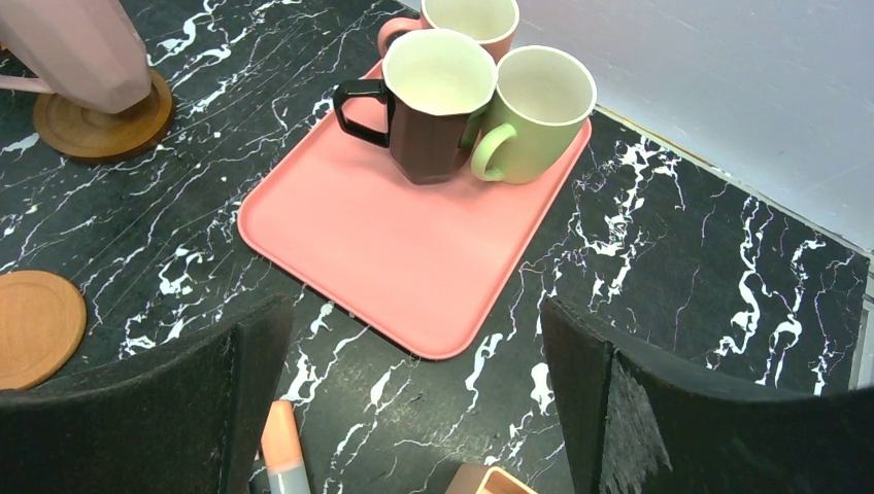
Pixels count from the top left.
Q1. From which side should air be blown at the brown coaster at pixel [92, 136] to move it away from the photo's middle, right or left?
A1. right

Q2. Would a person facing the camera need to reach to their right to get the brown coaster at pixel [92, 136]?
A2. yes

